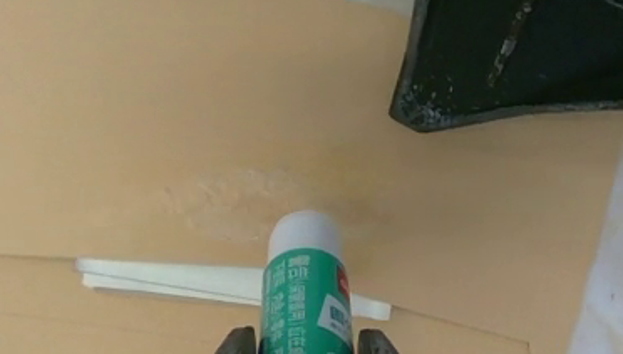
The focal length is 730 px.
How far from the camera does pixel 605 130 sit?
0.23 meters

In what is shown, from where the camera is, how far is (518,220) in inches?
9.15

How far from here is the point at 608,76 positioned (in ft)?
0.55

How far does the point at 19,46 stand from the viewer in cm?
20.8

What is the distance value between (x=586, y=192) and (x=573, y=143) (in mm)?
17

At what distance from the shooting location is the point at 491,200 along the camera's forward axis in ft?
0.76

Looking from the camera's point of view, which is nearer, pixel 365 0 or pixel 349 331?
pixel 349 331

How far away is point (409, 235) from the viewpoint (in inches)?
8.99

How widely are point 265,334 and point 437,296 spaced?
0.11 metres

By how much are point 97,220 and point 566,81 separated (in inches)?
5.36

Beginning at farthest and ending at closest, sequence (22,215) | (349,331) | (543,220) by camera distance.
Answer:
(543,220) → (22,215) → (349,331)

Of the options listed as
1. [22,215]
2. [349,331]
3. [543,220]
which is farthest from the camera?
[543,220]

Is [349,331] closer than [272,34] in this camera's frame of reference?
Yes

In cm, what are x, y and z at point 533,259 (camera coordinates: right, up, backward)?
(7.3, -2.7, -23.5)

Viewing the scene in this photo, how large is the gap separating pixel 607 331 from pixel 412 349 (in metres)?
0.07

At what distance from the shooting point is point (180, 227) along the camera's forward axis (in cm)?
21.9

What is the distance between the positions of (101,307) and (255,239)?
0.169 feet

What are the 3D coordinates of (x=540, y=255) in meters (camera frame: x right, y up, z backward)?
(0.076, -0.026, -0.235)

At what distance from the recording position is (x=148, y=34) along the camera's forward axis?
211 mm

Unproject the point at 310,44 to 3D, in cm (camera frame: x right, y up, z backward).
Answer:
(0.0, 3.8, -21.7)

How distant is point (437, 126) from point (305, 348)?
9.9 cm

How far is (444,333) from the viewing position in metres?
0.23

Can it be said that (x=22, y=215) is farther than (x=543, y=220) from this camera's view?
No
